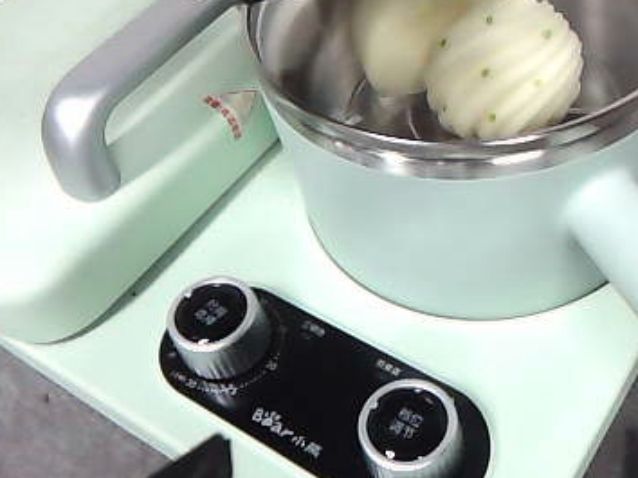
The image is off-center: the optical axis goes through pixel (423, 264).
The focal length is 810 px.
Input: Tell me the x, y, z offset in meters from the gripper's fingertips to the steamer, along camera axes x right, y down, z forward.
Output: (0.012, -0.043, 0.135)
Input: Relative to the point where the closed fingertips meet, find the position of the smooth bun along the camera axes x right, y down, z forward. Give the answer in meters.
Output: (-0.012, -0.120, 0.183)
